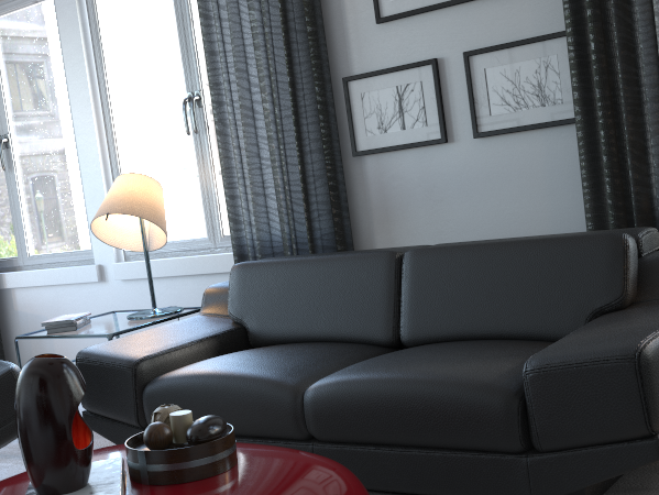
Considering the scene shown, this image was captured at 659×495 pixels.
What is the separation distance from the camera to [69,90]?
193 inches

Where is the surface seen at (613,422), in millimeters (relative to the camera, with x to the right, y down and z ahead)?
(634, 394, 2232)

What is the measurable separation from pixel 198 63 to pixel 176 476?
9.23ft

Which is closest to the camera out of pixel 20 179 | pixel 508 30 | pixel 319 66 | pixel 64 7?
pixel 508 30

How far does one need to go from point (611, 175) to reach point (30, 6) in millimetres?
3221

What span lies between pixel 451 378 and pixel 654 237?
2.98ft

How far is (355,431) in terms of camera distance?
8.59 ft

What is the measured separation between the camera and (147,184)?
3.97 m

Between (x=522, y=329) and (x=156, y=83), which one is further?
(x=156, y=83)

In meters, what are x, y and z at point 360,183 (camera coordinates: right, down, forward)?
(0.13, -0.27, 4.04)

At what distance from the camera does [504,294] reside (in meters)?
2.97

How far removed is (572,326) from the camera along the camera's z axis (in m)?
2.84

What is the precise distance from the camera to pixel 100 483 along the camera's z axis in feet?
6.51

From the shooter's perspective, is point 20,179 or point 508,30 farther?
point 20,179

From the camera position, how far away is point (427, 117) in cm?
382

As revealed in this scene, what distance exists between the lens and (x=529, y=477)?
2.38 metres

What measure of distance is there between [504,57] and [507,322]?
3.74 ft

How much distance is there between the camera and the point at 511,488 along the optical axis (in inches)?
94.9

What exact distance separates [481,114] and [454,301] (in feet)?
3.08

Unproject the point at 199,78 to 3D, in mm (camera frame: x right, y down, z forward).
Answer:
(-601, -781, 4479)

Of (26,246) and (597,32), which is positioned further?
(26,246)

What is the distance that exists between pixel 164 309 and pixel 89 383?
971mm

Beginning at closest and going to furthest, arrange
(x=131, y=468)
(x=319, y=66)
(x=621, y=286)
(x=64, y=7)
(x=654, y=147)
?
(x=131, y=468)
(x=621, y=286)
(x=654, y=147)
(x=319, y=66)
(x=64, y=7)
